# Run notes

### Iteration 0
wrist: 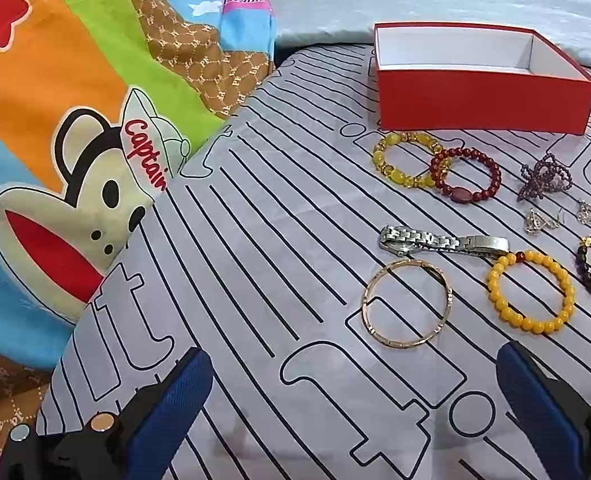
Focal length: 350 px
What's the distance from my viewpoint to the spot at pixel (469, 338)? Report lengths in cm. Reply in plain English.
17.7 cm from the camera.
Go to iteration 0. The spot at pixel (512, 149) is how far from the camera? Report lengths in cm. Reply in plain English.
I'd estimate 26.8 cm.

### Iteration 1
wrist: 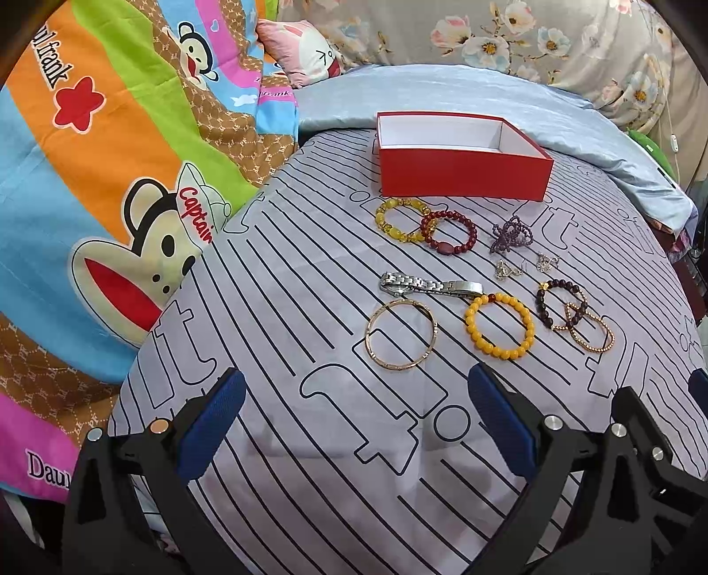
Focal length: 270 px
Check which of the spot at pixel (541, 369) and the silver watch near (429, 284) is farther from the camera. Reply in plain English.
The farther one is the silver watch near (429, 284).
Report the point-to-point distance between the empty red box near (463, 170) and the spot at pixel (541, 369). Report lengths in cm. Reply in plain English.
About 23.5 cm apart.
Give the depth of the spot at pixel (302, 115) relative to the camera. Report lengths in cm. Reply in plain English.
The camera is 51.0 cm from the spot at pixel (302, 115).

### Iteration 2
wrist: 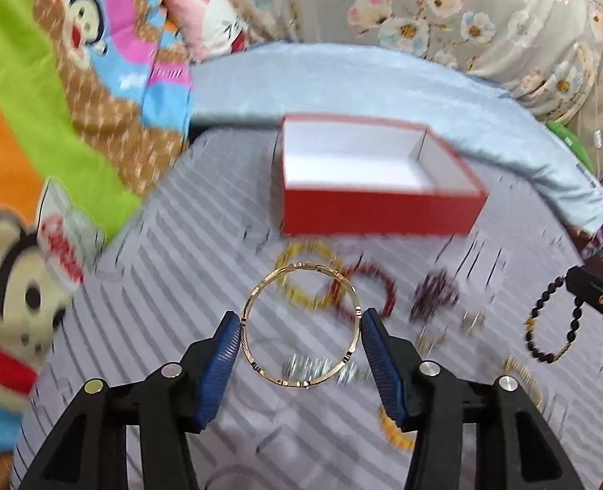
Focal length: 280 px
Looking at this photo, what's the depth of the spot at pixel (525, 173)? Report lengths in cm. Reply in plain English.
Around 45.2 cm.
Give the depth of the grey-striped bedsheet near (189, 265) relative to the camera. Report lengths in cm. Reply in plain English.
Approximately 25.4 cm.
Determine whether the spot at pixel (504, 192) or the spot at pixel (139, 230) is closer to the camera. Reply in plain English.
The spot at pixel (139, 230) is the nearer one.

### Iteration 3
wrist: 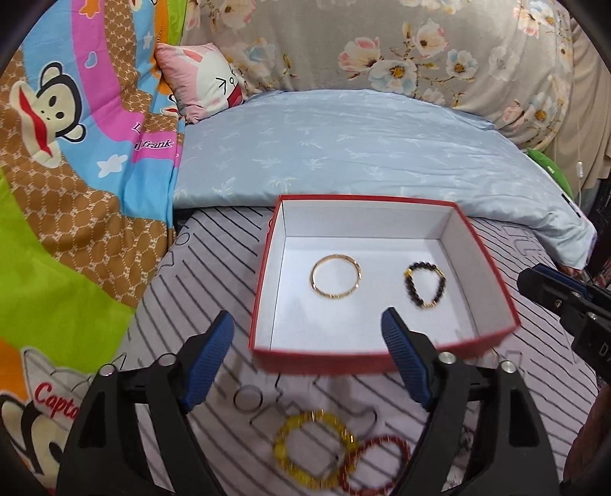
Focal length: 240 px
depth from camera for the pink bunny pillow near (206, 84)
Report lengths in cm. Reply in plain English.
60.6 cm, roughly.
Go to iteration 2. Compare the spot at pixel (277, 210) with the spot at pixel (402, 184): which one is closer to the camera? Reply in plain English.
The spot at pixel (277, 210) is in front.
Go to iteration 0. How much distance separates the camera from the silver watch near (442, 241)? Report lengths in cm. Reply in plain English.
22.4 cm from the camera.

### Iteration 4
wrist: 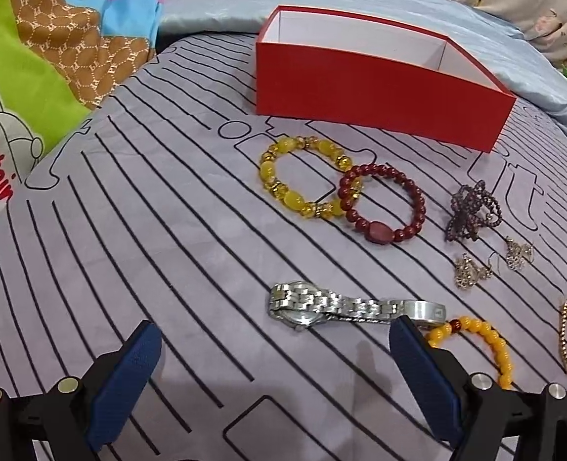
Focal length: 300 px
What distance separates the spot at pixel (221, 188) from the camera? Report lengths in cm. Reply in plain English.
18.8 cm, roughly.
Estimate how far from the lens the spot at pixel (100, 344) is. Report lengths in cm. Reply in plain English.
Approximately 12.3 cm.
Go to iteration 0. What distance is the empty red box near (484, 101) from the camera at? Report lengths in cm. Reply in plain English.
I'd estimate 27.3 cm.
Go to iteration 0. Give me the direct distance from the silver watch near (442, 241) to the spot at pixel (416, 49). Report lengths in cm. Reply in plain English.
About 33.3 cm.
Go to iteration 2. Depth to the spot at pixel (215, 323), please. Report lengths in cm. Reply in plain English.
The depth is 21.9 cm.
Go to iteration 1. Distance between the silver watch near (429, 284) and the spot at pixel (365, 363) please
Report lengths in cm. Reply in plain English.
Close to 9.1 cm.
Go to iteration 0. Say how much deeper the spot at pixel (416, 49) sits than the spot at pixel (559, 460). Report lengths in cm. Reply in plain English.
36.0 cm more distance.
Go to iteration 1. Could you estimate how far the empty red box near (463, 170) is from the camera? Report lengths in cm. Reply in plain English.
28.6 cm or so.
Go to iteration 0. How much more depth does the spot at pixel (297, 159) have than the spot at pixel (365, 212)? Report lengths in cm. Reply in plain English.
The spot at pixel (297, 159) sits 5.6 cm further back.
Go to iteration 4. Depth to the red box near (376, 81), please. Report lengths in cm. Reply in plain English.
Approximately 20.5 cm.
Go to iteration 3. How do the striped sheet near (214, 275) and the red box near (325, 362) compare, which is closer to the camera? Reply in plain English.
It looks like the red box is nearer.
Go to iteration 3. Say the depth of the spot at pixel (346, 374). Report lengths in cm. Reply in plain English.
It's roughly 17.8 cm from the lens.
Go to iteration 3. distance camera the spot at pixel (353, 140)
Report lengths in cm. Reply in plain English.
About 47.0 cm.
